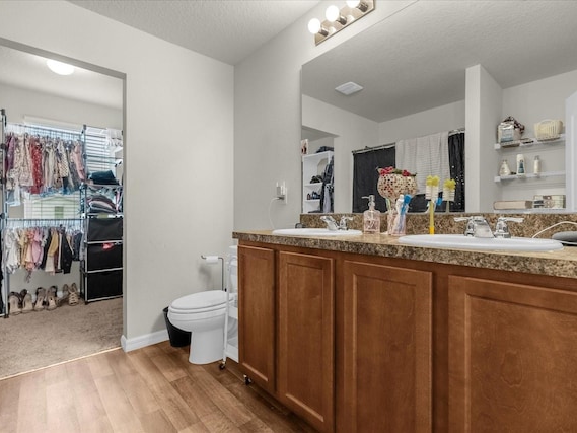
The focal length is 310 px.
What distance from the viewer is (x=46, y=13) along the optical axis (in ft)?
6.84

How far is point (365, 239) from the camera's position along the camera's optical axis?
123 cm

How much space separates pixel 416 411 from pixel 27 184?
13.5ft

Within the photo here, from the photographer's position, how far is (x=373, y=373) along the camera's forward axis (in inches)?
42.0

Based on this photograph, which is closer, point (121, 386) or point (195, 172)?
point (121, 386)

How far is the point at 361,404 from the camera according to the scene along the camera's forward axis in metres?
1.11

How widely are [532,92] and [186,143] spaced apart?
2.43 meters

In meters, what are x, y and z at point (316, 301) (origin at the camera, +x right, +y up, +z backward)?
(0.12, -0.36, -1.29)

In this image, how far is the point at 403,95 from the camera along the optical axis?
168 cm

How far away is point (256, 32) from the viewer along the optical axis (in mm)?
2468

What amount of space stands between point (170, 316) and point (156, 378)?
1.22 ft

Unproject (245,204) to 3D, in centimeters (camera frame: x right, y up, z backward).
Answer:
(-39, 11, -285)

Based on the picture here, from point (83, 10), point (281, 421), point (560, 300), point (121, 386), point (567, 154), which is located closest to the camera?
point (560, 300)

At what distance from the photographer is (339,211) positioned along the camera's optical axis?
2.04 meters

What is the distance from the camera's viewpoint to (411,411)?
3.14 ft

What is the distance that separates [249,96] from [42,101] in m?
2.70

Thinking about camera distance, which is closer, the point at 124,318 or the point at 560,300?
the point at 560,300

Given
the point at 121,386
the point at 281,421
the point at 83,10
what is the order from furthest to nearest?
the point at 83,10
the point at 121,386
the point at 281,421

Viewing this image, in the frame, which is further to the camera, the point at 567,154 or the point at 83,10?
the point at 83,10

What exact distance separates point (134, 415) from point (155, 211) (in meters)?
1.45

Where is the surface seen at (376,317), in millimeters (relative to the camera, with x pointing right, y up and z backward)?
(309, -353, -1051)

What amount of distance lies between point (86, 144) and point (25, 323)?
84.7 inches

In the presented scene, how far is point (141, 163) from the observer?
2463 millimetres
